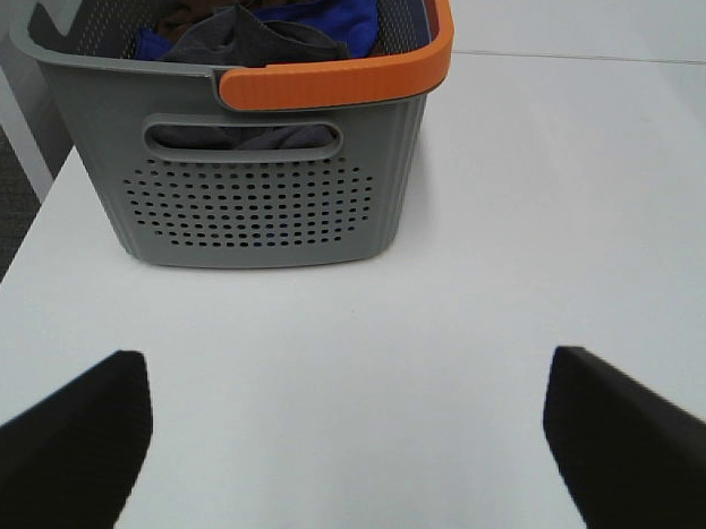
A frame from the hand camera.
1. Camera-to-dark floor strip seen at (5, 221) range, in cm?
132.8
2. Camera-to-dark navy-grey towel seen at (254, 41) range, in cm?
46.6
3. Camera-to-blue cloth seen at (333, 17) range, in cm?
56.9
